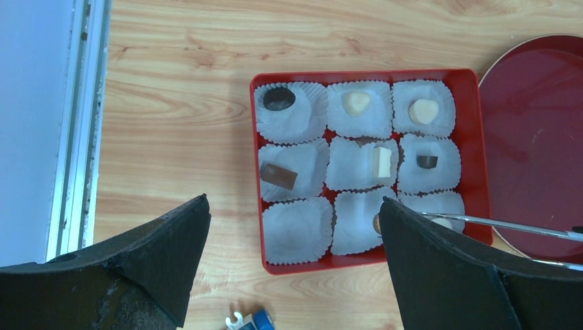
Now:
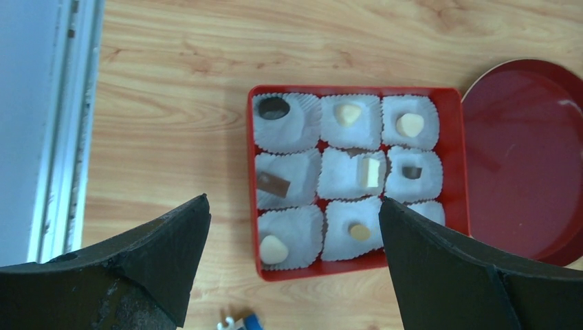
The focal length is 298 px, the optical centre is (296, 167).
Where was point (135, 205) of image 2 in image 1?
[144, 199]
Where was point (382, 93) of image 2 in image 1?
[392, 79]
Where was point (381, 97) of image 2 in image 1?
[391, 84]
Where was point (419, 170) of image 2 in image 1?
[435, 158]
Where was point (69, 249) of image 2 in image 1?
[84, 243]
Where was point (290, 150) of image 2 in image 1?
[296, 140]
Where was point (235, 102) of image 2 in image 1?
[240, 95]
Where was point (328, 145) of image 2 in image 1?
[335, 134]
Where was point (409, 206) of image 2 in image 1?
[422, 199]
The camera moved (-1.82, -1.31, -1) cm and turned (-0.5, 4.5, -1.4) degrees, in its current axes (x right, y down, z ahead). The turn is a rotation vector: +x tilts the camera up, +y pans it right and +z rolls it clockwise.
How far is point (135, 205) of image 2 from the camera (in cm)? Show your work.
Match in image 1: (144, 199)
Lens distortion: small
Corrected for the turn = (144, 199) rotated by (0.5, -4.5, 1.4) degrees = (113, 194)
Disparity in x = 113 − 135 = -22 px
Pixels from centre = 113 − 296 = -183 px
Depth = (focal length × move right − pixels from centre × move ahead) / disparity = (298 × (-1.82) − (-183) × (-1)) / (-22) = (-542.36 − 183) / (-22) = -725.36 / (-22) = 33.0 cm
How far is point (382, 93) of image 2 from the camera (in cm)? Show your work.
Match in image 1: (392, 79)
Lens distortion: small
Corrected for the turn = (392, 79) rotated by (0.5, -4.5, 1.4) degrees = (369, 80)
Disparity in x = 369 − 382 = -13 px
Pixels from centre = 369 − 296 = 73 px
Depth = (focal length × move right − pixels from centre × move ahead) / disparity = (298 × (-1.82) − 73 × (-1)) / (-13) = (-542.36 − (-73)) / (-13) = -469.36 / (-13) = 36.1 cm
